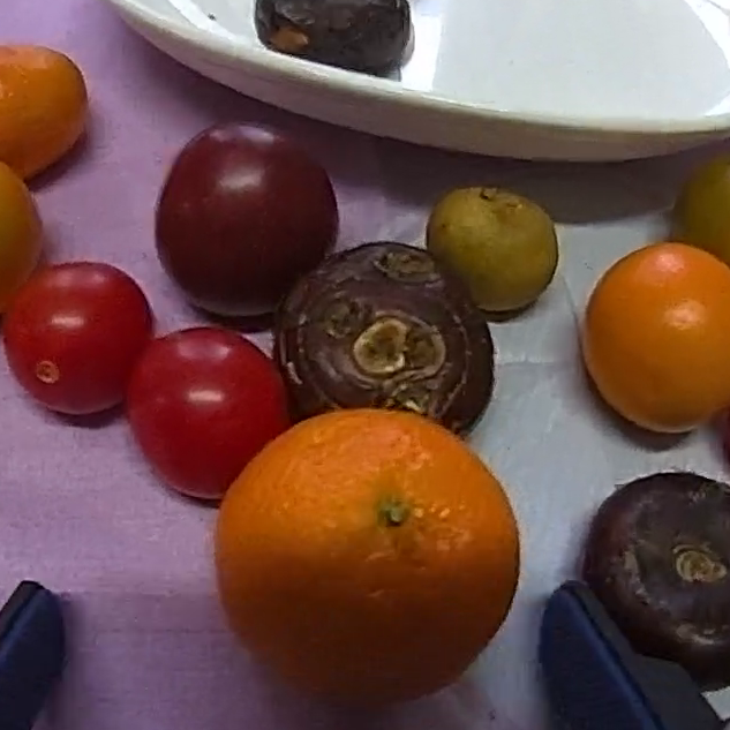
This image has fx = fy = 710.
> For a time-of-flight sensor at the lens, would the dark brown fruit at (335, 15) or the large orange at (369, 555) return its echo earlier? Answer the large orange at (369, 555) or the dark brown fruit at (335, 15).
the large orange
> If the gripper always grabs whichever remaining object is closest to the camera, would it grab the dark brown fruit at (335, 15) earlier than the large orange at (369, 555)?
no
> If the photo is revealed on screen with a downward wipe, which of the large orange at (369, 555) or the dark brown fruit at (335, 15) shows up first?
the dark brown fruit
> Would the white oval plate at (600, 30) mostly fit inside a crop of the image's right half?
yes
